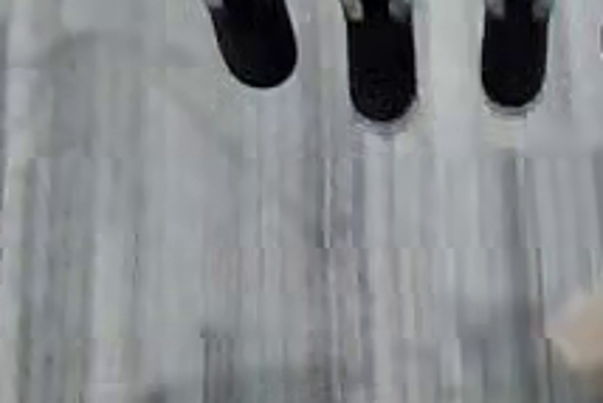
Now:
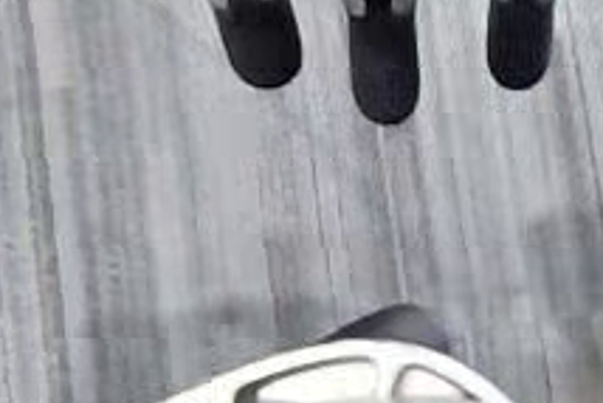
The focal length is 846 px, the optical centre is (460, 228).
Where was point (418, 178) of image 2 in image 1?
[361, 275]
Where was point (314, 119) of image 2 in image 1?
[266, 209]
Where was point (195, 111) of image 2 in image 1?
[154, 196]
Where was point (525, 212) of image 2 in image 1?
[467, 310]
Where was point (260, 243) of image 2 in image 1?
[198, 333]
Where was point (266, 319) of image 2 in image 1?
out of view
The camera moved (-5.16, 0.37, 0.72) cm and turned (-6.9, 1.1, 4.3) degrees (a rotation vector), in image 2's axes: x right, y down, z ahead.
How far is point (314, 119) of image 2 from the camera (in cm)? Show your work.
In image 1: (266, 209)
Lens distortion: small
Corrected for the turn = (266, 209) rotated by (6.9, -1.1, -4.3) degrees = (242, 122)
Parallax in x = 242 - 314 = -72 px
Pixels from centre = 242 - 460 = -218 px
Depth = (focal length * move right - pixels from centre * move ahead) / parallax = (846 * (-5.16) - (-218) * 0.72) / (-72) = (-4365.36 - (-156.96)) / (-72) = -4208.4 / (-72) = 58.4 cm
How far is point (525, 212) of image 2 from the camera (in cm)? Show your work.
In image 1: (467, 310)
Lens distortion: small
Corrected for the turn = (467, 310) rotated by (6.9, -1.1, -4.3) degrees = (453, 208)
Parallax in x = 453 - 525 = -72 px
Pixels from centre = 453 - 460 = -7 px
Depth = (focal length * move right - pixels from centre * move ahead) / parallax = (846 * (-5.16) - (-7) * 0.72) / (-72) = (-4365.36 - (-5.04)) / (-72) = -4360.32 / (-72) = 60.6 cm
